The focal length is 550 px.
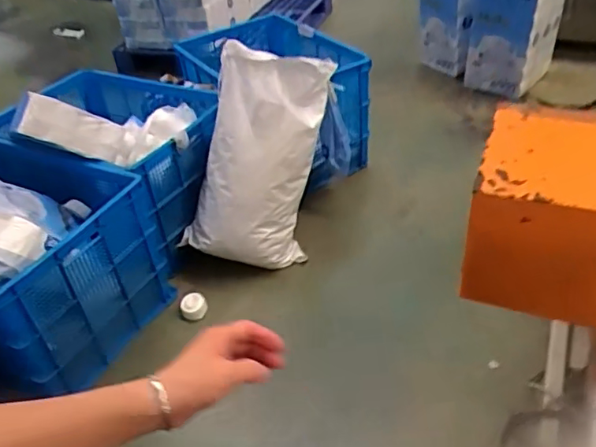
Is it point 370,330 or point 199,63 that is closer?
point 370,330

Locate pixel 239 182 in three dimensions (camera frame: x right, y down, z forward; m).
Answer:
(-0.197, -0.136, 1.850)

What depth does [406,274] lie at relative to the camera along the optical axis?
6.556 ft

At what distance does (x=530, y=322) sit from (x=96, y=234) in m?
1.264

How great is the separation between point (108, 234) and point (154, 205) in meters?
0.214

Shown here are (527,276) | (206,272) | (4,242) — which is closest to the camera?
(527,276)

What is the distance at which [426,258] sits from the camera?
2.014 m

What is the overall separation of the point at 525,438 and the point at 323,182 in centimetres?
127.8

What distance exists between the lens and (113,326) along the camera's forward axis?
162.8 centimetres

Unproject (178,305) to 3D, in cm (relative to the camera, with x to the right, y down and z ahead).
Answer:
(-40.3, 27.8, 186.2)

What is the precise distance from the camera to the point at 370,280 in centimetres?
200.3

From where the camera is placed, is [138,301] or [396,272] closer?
[138,301]

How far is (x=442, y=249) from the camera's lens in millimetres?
2006

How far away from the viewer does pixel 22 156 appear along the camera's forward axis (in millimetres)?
1869

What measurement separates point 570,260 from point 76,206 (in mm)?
1538

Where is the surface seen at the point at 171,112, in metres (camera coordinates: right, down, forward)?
(-0.445, -0.389, 1.941)

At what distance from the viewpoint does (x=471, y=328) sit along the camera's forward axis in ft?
5.741

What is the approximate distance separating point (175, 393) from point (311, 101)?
1.501 metres

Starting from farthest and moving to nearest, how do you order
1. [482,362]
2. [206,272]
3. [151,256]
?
[206,272] → [151,256] → [482,362]

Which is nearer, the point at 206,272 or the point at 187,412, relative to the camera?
the point at 187,412

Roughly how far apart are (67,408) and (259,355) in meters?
0.177

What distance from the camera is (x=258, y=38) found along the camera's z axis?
249.7 cm

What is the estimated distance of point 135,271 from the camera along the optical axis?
5.624ft
